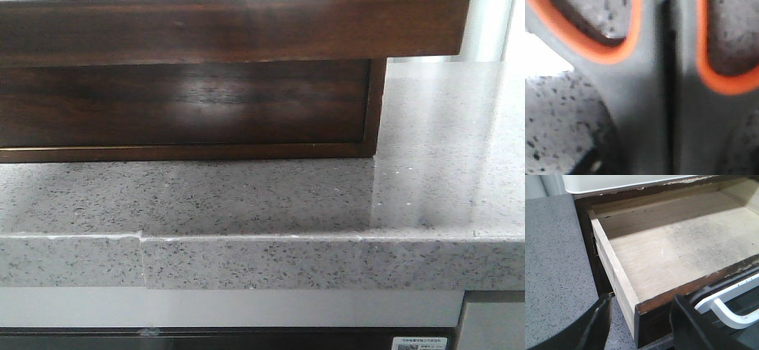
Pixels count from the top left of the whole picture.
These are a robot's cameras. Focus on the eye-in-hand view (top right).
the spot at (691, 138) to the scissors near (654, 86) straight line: 17 mm
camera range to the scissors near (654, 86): 105 mm
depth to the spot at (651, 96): 106 mm
